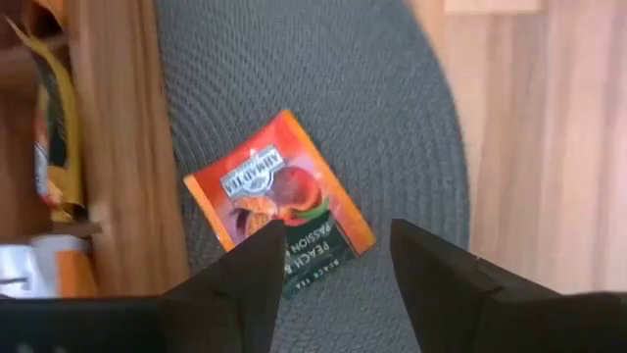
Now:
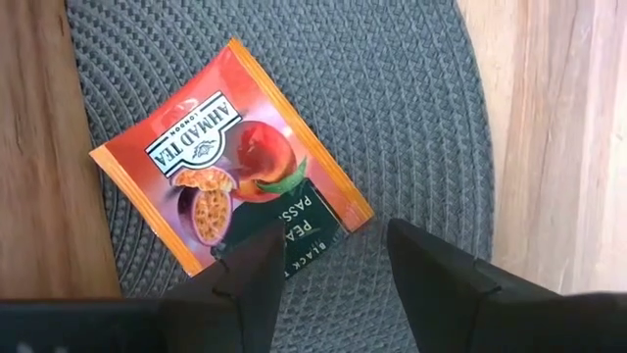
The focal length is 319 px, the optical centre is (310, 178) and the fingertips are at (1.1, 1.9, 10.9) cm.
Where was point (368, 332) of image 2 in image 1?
[369, 323]
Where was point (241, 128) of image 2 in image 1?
[285, 171]
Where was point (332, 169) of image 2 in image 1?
[346, 204]
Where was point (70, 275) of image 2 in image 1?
[165, 264]
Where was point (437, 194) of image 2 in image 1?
[425, 222]
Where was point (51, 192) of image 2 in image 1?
[153, 206]
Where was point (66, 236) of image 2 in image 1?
[161, 237]
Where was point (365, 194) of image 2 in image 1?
[370, 224]
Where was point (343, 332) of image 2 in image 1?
[350, 321]
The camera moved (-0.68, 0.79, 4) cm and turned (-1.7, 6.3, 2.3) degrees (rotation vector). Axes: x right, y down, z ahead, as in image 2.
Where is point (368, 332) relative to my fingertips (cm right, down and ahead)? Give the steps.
In image 1: (369, 323)
Lens distortion: small
Without the rotation = (369, 323) rotated by (1.7, -6.3, -2.3) degrees = (338, 308)
Shift in x = 338 − 368 = -30 px
Pixels from centre = 338 − 310 = 28 px
Depth = (focal length × move right − pixels from centre × move ahead) ÷ shift = (319 × (-0.68) − 28 × 4) ÷ (-30) = (-216.92 − 112) ÷ (-30) = -328.92 ÷ (-30) = 11.0 cm
Right of the camera = (x − centre x) × depth ÷ focal length = (368 − 310) × 11.0 ÷ 319 = 2.0 cm
Down from the camera = (y − centre y) × depth ÷ focal length = (332 − 178) × 11.0 ÷ 319 = 5.3 cm
From the fingertips = (right, down, depth) − fingertips = (2.0, 5.3, 11.0) − (1.1, 1.9, 10.9) = (0.9, 3.4, 0.1) cm
Between the fingers? no
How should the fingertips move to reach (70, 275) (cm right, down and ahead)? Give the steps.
In image 1: (165, 264)
Lens distortion: small
Without the rotation = (165, 264) rotated by (1.7, -6.3, -2.3) degrees = (125, 265)
Shift in x = 125 − 70 = 55 px
Pixels from centre = 125 − 310 = -185 px
Depth = (focal length × move right − pixels from centre × move ahead) ÷ shift = (319 × (-0.68) − (-185) × 4) ÷ 55 = (-216.92 − (-740)) ÷ 55 = 523.08 ÷ 55 = 9.5 cm
Right of the camera = (x − centre x) × depth ÷ focal length = (70 − 310) × 9.5 ÷ 319 = -7.1 cm
Down from the camera = (y − centre y) × depth ÷ focal length = (275 − 178) × 9.5 ÷ 319 = 2.9 cm
From the fingertips = (right, down, depth) − fingertips = (-7.1, 2.9, 9.5) − (1.1, 1.9, 10.9) = (-8.2, 1.0, -1.4) cm
Between the fingers? no
